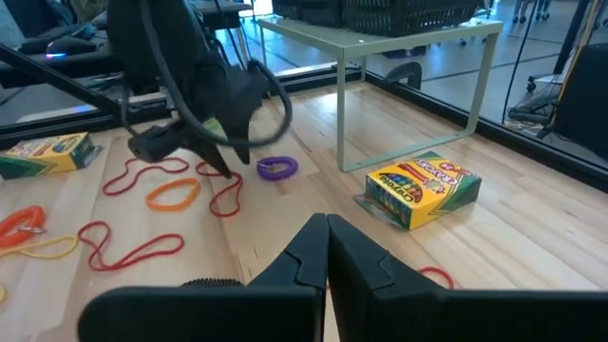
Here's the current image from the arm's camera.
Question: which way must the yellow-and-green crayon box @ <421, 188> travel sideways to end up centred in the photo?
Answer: Left

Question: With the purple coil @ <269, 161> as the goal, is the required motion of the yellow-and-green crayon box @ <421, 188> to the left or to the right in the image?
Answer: Left

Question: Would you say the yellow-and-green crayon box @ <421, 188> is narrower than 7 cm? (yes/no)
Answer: No

